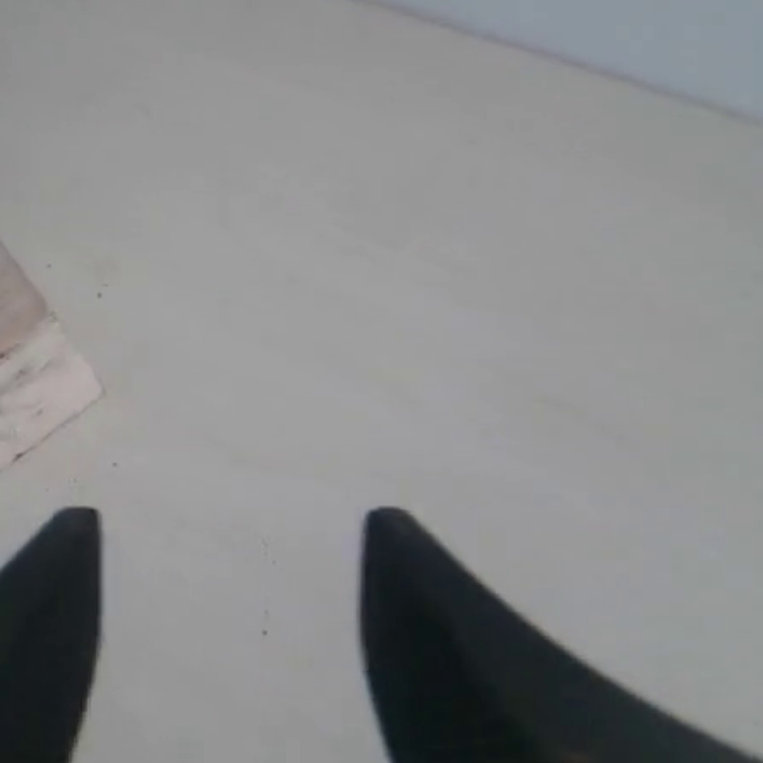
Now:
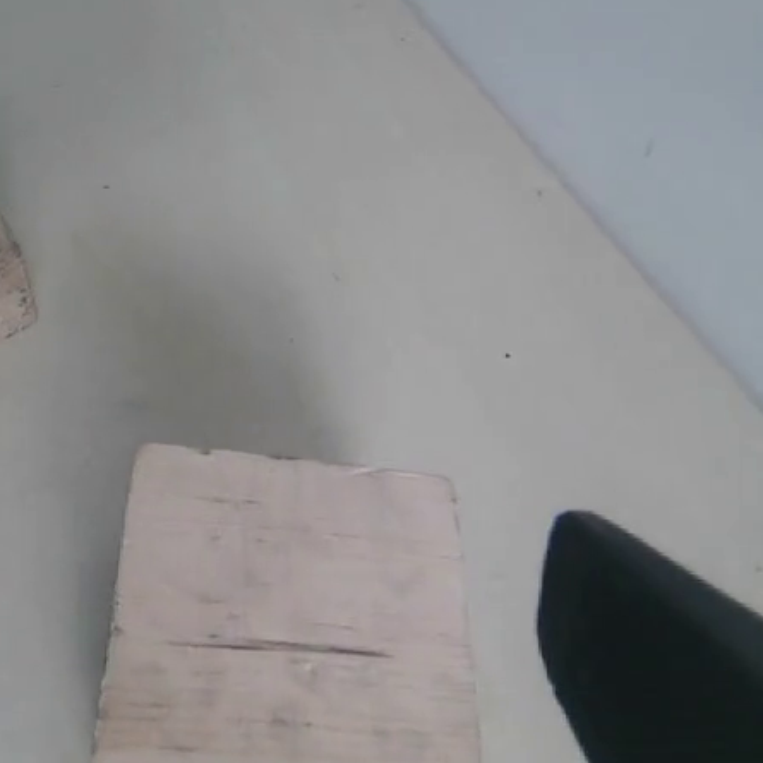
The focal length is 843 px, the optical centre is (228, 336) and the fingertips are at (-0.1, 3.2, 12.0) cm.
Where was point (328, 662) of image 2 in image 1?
out of view
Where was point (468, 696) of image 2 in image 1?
[0, 248]
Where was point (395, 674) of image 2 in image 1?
out of view
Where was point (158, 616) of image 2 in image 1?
out of view
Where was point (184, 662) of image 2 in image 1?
out of view
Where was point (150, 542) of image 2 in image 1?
out of view
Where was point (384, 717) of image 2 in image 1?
out of view
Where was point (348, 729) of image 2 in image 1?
out of view
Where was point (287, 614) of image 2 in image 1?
out of view
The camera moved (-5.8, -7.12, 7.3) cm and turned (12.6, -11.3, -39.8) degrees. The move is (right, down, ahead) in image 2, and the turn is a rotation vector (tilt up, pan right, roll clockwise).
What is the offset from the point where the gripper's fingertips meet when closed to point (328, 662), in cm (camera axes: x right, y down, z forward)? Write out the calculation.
In image 1: out of view, so can't triangulate
Estimated depth ≈ 18.4 cm
Right of the camera = (x − centre x) × depth / focal length = (328 − 228) × 18.4 / 843 = 2.2 cm
Down from the camera = (y − centre y) × depth / focal length = (662 − 336) × 18.4 / 843 = 7.1 cm
Offset = (right, down, depth) − fingertips = (2.2, 7.1, 18.4) − (-0.1, 3.2, 12.0) = (2.3, 3.9, 6.4) cm
Between the fingers? no
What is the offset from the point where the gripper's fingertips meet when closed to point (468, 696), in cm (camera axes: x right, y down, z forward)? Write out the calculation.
In image 1: (0, 248)
Lens distortion: small
Corrected for the turn = (0, 248) rotated by (-12.6, 11.3, 39.8) degrees = (204, 354)
Disparity in y = 354 − 696 = -342 px
Pixels from centre = 354 − 336 = 18 px
Depth = (focal length × move down − pixels from centre × move ahead) / disparity = (843 × (-7.12) − 18 × 7.3) / (-342) = (-6002.16 − 131.4) / (-342) = -6133.56 / (-342) = 17.9 cm
Right of the camera = (x − centre x) × depth / focal length = (468 − 228) × 17.9 / 843 = 5.1 cm
Down from the camera = (y − centre y) × depth / focal length = (696 − 336) × 17.9 / 843 = 7.6 cm
Offset = (right, down, depth) − fingertips = (5.1, 7.6, 17.9) − (-0.1, 3.2, 12.0) = (5.2, 4.4, 5.9) cm
Between the fingers? no
